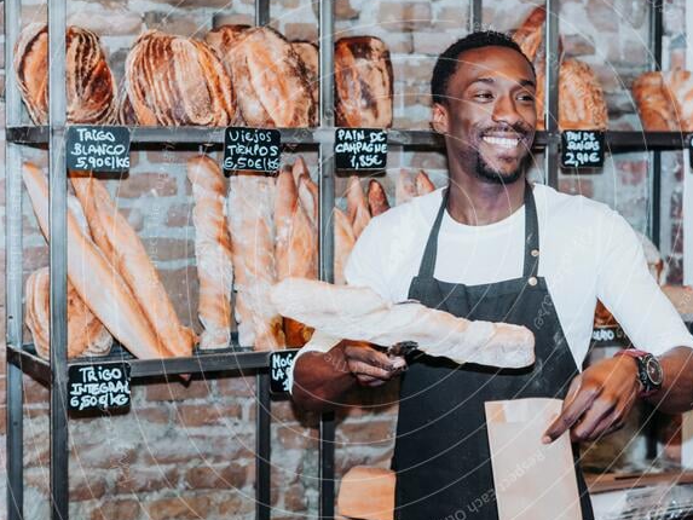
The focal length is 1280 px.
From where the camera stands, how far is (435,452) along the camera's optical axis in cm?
216

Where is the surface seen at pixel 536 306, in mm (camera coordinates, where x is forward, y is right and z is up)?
(2155, 321, -79)

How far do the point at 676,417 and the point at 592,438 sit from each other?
3.18 ft

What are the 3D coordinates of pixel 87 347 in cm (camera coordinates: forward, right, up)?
(223, -45, -15)

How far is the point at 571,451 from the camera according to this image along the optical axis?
2101mm

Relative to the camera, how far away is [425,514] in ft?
7.20

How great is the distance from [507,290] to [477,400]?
19 cm

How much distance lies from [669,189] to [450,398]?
1.07 meters

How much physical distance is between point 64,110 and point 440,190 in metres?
0.66

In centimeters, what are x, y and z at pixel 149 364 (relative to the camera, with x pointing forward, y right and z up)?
(221, -34, -18)

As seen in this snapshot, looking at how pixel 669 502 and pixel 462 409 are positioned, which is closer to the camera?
pixel 462 409

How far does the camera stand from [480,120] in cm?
220

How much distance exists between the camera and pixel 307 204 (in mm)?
2398

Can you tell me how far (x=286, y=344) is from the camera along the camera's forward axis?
2.35 meters

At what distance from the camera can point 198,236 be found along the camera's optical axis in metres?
2.35

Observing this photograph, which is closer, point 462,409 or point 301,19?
point 462,409

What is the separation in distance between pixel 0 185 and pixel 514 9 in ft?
3.80

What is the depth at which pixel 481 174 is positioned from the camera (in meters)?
2.22

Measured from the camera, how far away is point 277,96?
2307 millimetres

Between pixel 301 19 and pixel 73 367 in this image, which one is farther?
pixel 301 19

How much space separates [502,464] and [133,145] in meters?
0.93
